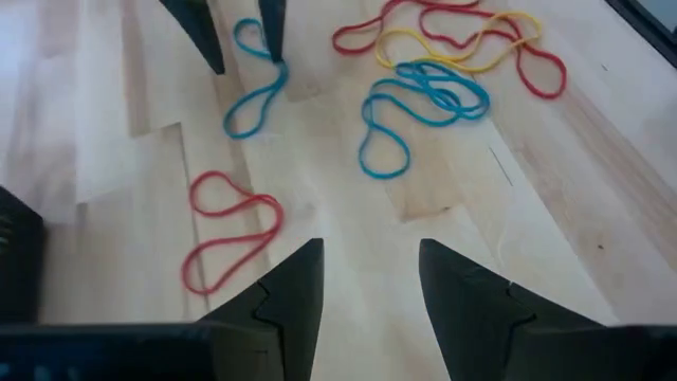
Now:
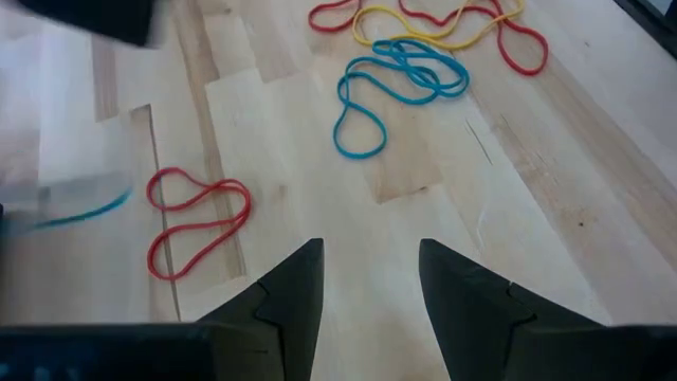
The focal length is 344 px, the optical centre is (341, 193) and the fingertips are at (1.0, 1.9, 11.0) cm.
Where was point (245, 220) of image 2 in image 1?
[275, 236]
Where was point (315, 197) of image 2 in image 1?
[342, 216]
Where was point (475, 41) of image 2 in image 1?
[495, 65]
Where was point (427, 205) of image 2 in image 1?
[450, 226]
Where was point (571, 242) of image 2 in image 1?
[590, 263]
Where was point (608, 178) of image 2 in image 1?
[626, 201]
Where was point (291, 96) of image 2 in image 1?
[317, 117]
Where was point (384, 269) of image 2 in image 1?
[405, 281]
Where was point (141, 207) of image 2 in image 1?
[175, 220]
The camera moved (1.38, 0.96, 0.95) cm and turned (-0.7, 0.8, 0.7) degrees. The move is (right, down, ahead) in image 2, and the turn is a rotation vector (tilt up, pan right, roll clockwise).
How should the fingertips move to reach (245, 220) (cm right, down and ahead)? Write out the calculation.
Same point in image 1: (275, 236)
Lens distortion: small
Without the rotation = (275, 236) rotated by (0.7, -0.8, -0.7) degrees = (271, 233)
Disparity in x = 271 - 245 = 26 px
Pixels from centre = 271 - 341 = -70 px
Depth = (focal length × move right - pixels from centre × move ahead) / disparity = (344 × 1.38 - (-70) × 0.95) / 26 = (474.72 - (-66.5)) / 26 = 541.22 / 26 = 20.8 cm
Right of the camera = (x - centre x) × depth / focal length = (245 - 341) × 20.8 / 344 = -5.8 cm
Down from the camera = (y - centre y) × depth / focal length = (220 - 193) × 20.8 / 344 = 1.6 cm
From the fingertips = (right, down, depth) - fingertips = (-5.8, 1.6, 20.8) - (1.0, 1.9, 11.0) = (-6.8, -0.3, 9.8) cm
Would closing now pinch that exact spot? no
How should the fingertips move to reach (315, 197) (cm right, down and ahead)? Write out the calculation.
Same point in image 1: (342, 216)
Lens distortion: small
Without the rotation = (342, 216) rotated by (0.7, -0.8, -0.7) degrees = (337, 212)
Disparity in x = 337 - 315 = 22 px
Pixels from centre = 337 - 341 = -4 px
Depth = (focal length × move right - pixels from centre × move ahead) / disparity = (344 × 1.38 - (-4) × 0.95) / 22 = (474.72 - (-3.8)) / 22 = 478.52 / 22 = 21.8 cm
Right of the camera = (x - centre x) × depth / focal length = (315 - 341) × 21.8 / 344 = -1.6 cm
Down from the camera = (y - centre y) × depth / focal length = (197 - 193) × 21.8 / 344 = 0.3 cm
From the fingertips = (right, down, depth) - fingertips = (-1.6, 0.3, 21.8) - (1.0, 1.9, 11.0) = (-2.6, -1.6, 10.8) cm
Would closing now pinch that exact spot? no
